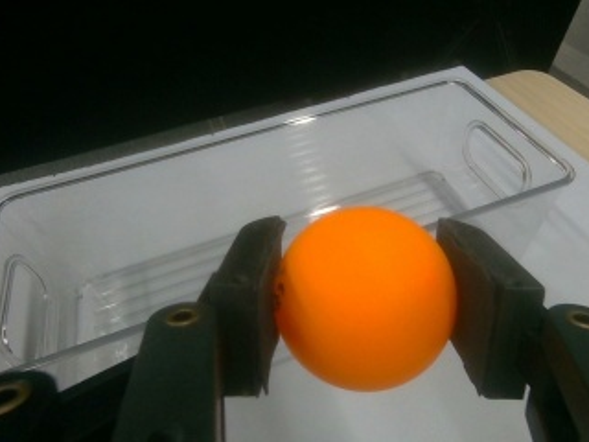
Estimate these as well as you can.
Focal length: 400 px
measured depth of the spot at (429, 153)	11 inches.
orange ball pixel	(369, 297)
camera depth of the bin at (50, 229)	8 inches.
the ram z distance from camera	Ram not visible.
